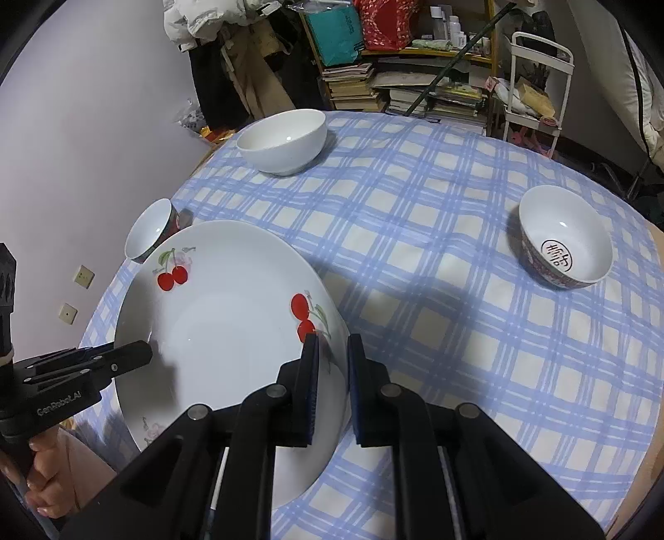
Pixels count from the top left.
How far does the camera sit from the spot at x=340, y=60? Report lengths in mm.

About 715 millimetres.

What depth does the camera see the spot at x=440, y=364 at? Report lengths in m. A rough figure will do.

About 0.19 metres.

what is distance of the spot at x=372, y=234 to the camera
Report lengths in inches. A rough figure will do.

About 10 inches.

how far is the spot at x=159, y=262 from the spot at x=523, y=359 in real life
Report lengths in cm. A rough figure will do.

About 31 centimetres.

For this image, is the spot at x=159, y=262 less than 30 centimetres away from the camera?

Yes.

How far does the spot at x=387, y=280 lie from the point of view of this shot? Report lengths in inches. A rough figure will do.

About 9 inches.

